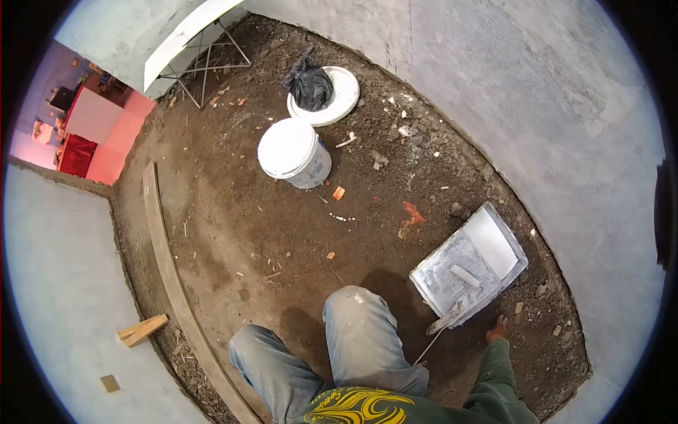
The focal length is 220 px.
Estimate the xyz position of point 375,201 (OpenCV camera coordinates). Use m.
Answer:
(0.123, -0.042, 0.717)

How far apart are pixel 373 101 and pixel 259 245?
70.0 cm

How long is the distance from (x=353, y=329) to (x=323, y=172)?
49.5cm

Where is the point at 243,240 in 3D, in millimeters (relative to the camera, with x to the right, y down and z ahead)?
(-373, 104, 799)

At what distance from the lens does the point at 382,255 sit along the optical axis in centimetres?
69.0

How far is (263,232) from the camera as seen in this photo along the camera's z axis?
2.576 ft

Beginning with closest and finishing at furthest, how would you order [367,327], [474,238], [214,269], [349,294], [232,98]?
[367,327] → [349,294] → [474,238] → [214,269] → [232,98]

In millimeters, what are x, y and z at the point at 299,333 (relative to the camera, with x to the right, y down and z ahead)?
(-148, 449, 725)

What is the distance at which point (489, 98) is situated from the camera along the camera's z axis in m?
0.38

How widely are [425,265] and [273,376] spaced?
0.54 meters

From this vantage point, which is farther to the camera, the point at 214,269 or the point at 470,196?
the point at 214,269

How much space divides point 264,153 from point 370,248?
44.6cm

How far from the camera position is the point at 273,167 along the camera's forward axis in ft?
1.91

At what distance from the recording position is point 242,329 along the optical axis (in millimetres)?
474

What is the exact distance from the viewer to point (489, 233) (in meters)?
0.59

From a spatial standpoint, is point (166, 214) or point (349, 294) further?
point (166, 214)

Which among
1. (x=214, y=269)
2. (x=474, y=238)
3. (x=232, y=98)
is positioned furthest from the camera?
(x=232, y=98)

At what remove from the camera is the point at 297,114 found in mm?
798

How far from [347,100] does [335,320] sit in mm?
729

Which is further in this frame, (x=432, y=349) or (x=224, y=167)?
(x=224, y=167)

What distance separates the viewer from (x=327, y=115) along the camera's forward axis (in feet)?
2.53

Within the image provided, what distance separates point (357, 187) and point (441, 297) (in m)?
0.47

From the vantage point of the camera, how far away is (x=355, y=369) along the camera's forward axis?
1.199 ft
